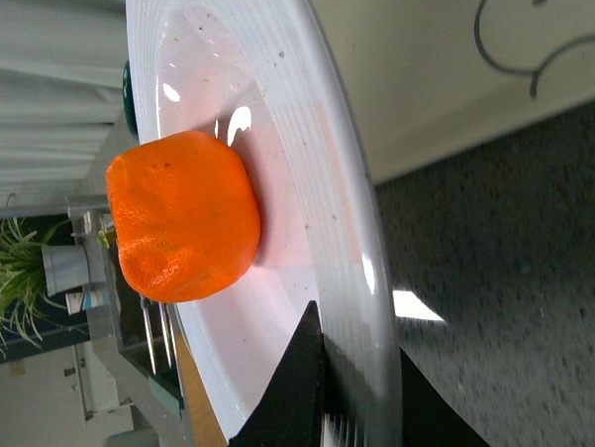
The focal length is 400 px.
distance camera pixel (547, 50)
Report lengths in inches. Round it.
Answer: 5 in.
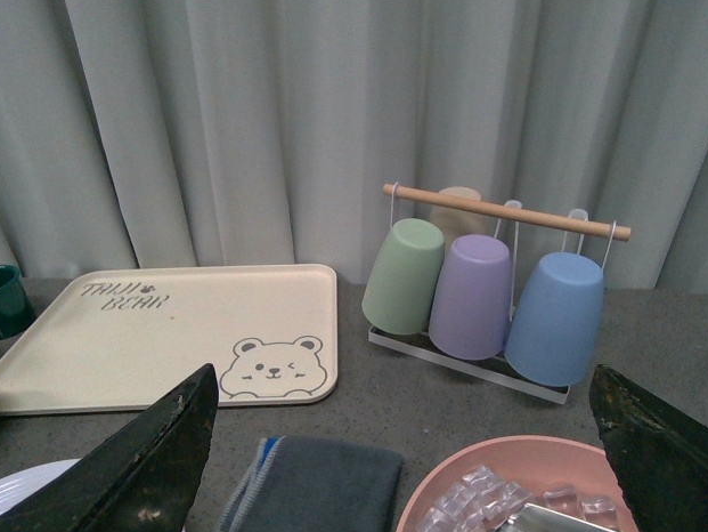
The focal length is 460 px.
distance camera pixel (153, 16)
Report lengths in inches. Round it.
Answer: 20 in.
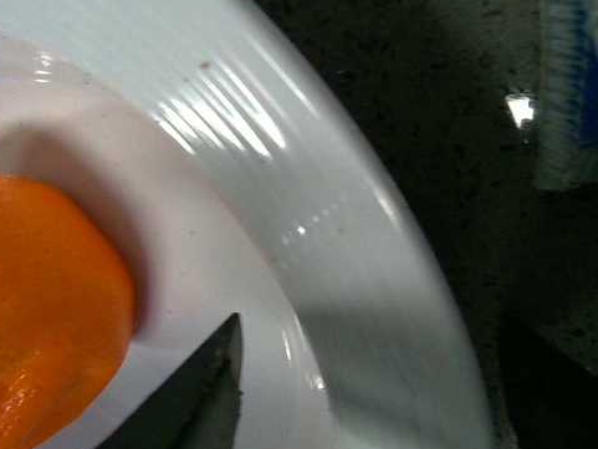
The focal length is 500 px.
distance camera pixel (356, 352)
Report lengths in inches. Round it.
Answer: 3 in.
